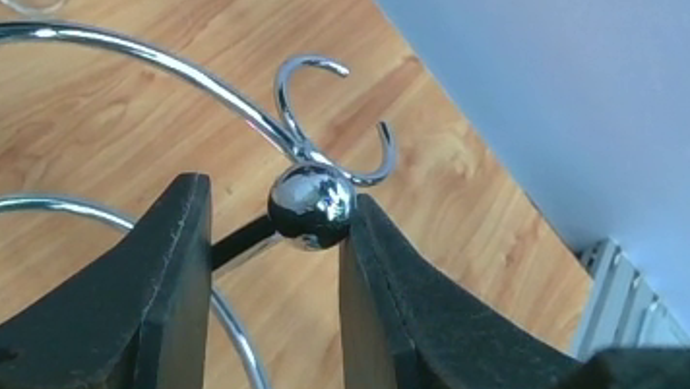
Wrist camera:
Q1. Give an estimate of the distance between the spot at (188, 157) and the spot at (183, 111). Measure in millimeters.
A1. 32

Q2. Tell me how far into the scene the spot at (183, 111) sits, measured from the camera. Measure in millimeters.
A2. 526

Q3. How far away does the spot at (547, 184) sit from the point where this was shot? Measure in millimeters.
A3. 832

